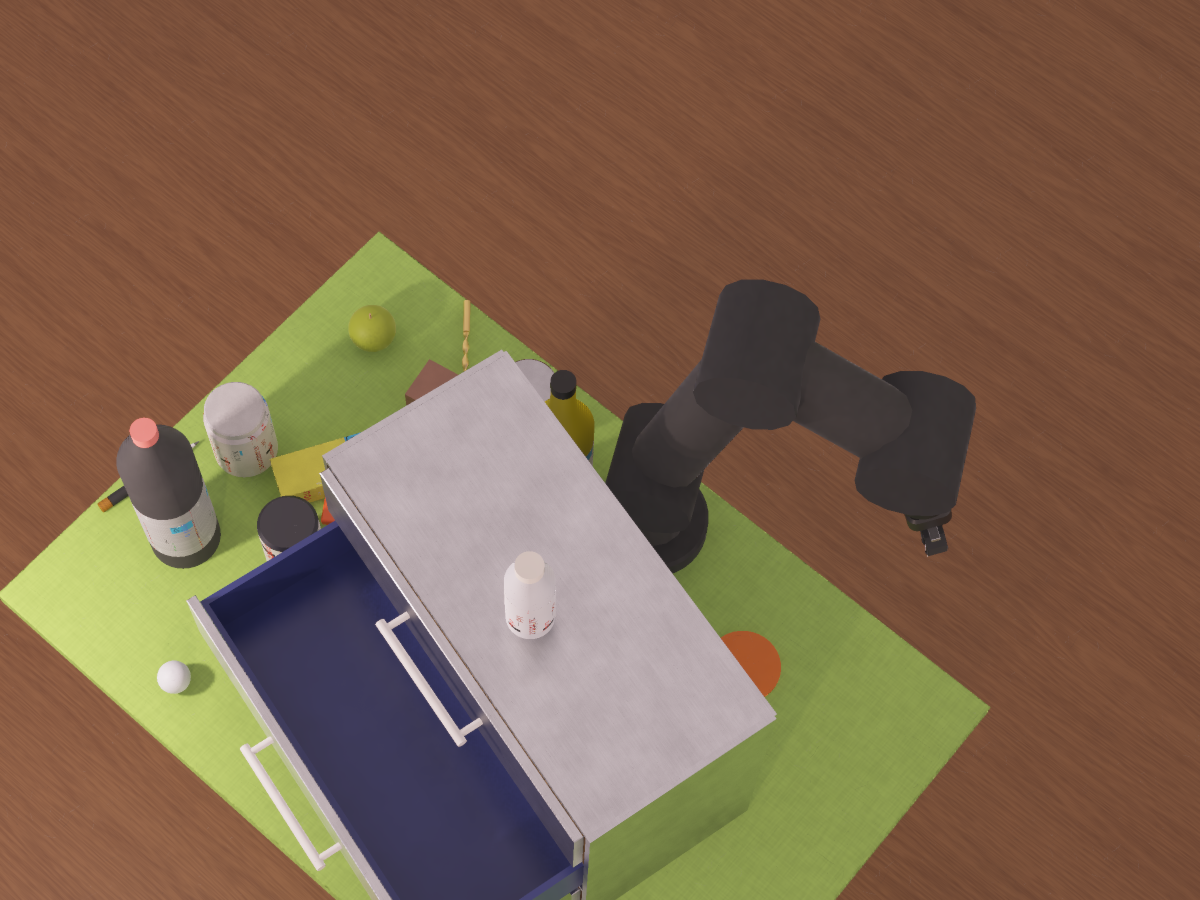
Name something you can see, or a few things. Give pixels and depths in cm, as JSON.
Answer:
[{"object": "bottle", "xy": [168, 494], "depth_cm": 247.2}, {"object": "jar", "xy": [240, 429], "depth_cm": 261.8}]

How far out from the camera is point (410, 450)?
2.355 m

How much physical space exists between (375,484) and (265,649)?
0.290 meters

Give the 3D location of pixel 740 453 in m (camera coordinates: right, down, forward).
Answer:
(0.244, 0.006, 3.726)

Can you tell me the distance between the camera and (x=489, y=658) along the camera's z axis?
2.256m

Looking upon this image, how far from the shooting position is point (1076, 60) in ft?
13.410

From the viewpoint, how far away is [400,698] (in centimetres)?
247.5

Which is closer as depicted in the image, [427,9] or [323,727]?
[323,727]

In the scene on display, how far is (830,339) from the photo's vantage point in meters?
3.824

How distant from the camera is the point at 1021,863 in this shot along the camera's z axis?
343.5cm

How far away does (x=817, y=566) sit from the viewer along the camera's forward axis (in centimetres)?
364.1

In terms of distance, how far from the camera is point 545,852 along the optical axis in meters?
2.404

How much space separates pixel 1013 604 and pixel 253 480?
146.3 cm

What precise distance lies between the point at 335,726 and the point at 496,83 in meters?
1.872

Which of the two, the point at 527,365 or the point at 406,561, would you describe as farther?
the point at 527,365

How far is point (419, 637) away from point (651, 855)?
0.365 m

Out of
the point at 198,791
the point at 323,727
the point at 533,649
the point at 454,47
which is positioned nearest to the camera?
the point at 533,649

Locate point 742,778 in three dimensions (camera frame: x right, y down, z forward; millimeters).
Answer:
(158, 364, 2383)
